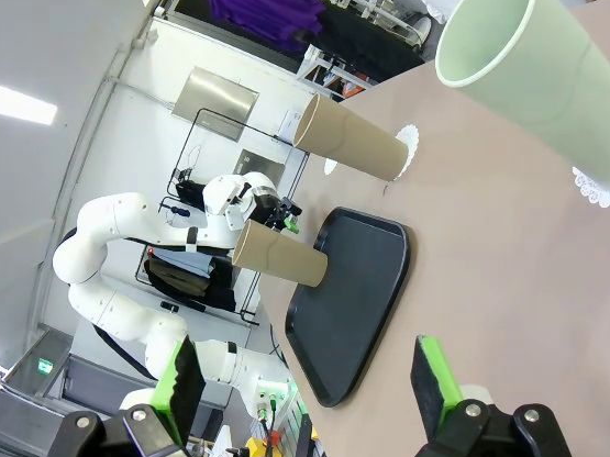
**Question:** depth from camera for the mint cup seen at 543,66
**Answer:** 0.16 meters, roughly.

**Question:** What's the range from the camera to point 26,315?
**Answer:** It's roughly 3.59 meters from the lens.

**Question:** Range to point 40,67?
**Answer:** That's 2.31 meters.

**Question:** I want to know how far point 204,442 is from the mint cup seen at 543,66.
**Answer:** It's about 3.71 meters.

